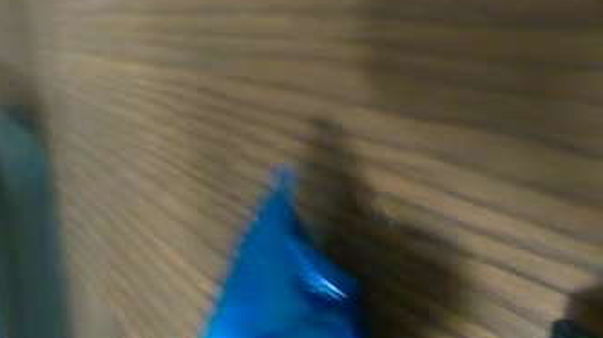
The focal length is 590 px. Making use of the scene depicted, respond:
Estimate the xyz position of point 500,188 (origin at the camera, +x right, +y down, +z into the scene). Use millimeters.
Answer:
(34, 3, 97)

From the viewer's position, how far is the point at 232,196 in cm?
17.8

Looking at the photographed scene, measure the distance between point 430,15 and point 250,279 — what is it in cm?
6.5

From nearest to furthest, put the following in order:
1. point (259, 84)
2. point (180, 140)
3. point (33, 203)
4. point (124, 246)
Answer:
point (259, 84) < point (180, 140) < point (124, 246) < point (33, 203)

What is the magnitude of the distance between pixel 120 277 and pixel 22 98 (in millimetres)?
190

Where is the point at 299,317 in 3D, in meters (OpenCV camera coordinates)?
(0.000, 0.029, 0.115)

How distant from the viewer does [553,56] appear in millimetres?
85

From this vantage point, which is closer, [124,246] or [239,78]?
[239,78]

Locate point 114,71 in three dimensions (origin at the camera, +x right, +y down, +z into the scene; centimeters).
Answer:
(-7.6, -4.0, 24.6)

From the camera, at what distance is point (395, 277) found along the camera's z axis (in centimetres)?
12.3

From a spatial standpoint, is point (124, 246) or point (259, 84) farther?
point (124, 246)

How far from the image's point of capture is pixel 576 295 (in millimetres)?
88

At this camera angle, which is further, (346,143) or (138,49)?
(138,49)

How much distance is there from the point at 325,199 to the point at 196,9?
0.076m

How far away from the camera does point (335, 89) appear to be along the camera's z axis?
129 mm

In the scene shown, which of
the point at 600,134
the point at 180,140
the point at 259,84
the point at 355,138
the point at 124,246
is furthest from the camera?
the point at 124,246

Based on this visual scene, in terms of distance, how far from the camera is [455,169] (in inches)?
4.12

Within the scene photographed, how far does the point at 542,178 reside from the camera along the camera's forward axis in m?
0.090

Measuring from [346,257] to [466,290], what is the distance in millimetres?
35

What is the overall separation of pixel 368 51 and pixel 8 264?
0.318 meters

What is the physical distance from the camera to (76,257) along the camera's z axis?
0.359m

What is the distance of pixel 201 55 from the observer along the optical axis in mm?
180

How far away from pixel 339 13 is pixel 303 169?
0.039 meters
